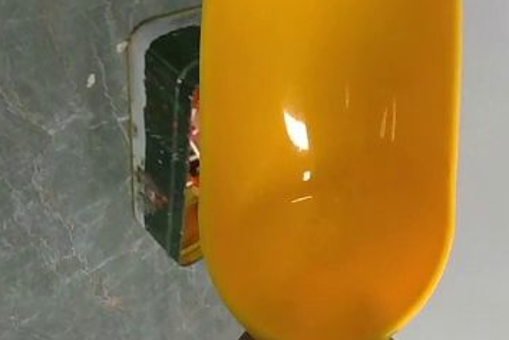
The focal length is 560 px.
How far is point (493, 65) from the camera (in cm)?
54.5
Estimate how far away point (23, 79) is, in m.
0.277
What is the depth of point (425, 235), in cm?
11.8
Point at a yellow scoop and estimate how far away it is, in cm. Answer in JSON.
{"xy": [333, 20], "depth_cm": 10.4}
